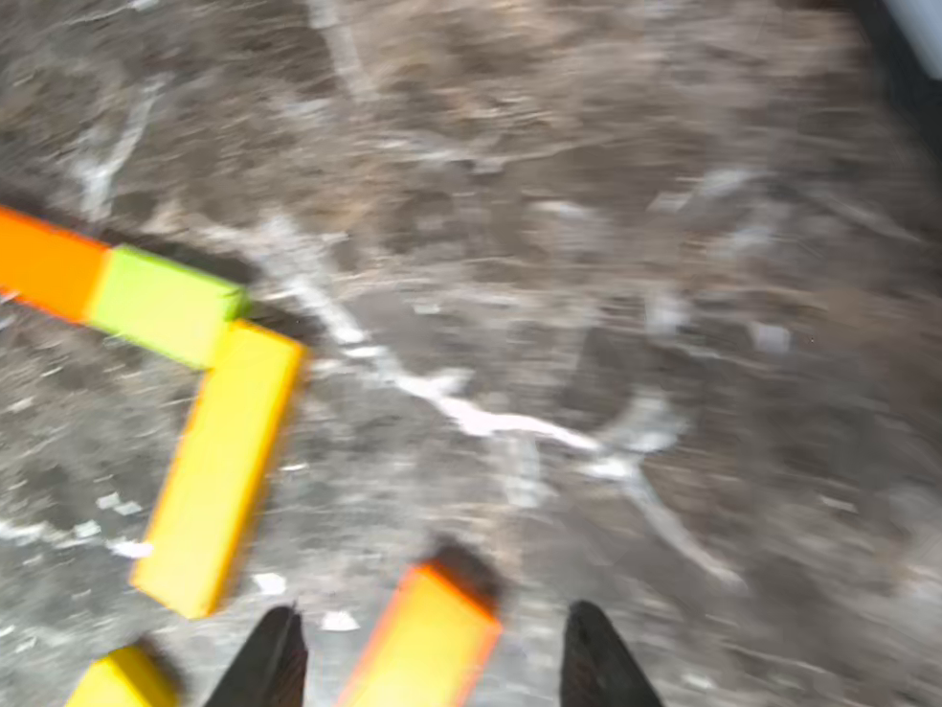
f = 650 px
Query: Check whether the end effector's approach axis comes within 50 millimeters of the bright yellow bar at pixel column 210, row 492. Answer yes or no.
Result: No.
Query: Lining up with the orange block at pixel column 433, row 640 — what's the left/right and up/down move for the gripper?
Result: Right by 2 millimeters / down by 93 millimeters.
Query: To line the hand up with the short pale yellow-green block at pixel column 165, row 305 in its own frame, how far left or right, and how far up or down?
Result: Left by 99 millimeters / down by 34 millimeters.
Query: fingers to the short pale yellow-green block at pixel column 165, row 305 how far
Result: 181 millimeters.
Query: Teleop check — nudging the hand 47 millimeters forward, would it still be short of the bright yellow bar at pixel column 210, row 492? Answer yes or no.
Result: Yes.
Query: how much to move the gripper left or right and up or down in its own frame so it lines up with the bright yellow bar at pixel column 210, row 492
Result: Left by 75 millimeters / down by 77 millimeters.
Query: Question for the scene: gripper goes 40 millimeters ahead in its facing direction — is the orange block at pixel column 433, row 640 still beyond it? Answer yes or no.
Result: Yes.
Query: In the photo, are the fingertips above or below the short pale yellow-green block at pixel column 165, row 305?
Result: Below.
